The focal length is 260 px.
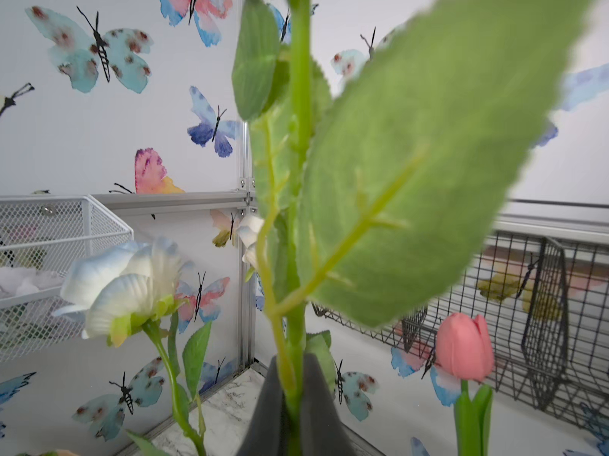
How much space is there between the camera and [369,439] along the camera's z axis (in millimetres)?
483

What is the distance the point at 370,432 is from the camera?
18.99 inches

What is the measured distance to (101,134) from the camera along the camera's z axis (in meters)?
0.37

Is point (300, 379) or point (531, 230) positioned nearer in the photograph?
point (300, 379)

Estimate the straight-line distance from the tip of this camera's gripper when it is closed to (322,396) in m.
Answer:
0.03

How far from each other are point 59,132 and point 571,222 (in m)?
0.64

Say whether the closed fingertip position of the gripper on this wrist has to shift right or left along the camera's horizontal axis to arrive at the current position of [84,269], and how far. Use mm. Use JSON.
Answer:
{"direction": "left", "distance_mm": 127}

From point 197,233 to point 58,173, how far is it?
0.771 feet

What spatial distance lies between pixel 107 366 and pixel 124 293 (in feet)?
1.27

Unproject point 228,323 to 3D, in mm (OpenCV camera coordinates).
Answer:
(-183, 213, 596)

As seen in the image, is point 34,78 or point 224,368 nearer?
point 34,78

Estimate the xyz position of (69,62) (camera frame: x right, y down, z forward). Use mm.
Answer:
(-327, -215, 329)

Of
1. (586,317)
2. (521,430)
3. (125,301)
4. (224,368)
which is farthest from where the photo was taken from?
(224,368)

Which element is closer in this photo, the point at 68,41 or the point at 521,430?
the point at 68,41

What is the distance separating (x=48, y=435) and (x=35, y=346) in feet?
0.93

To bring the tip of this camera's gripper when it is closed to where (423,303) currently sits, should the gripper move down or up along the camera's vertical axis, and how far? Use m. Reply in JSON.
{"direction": "up", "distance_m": 0.034}

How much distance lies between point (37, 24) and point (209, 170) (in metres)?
0.29

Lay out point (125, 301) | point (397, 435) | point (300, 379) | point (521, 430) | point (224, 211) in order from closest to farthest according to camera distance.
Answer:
point (300, 379), point (125, 301), point (521, 430), point (397, 435), point (224, 211)

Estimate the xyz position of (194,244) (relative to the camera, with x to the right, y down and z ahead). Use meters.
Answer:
(-0.229, 0.033, 0.515)

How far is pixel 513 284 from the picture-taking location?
0.35m

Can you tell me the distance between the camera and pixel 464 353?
191mm

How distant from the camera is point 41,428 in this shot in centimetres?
35.2

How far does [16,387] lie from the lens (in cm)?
32.7

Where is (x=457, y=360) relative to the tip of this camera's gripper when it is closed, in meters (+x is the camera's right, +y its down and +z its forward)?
(0.116, 0.040, 0.099)

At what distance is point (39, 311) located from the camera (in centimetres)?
20.5

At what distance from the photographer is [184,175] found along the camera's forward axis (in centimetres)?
47.5

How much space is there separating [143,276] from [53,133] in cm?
32.3
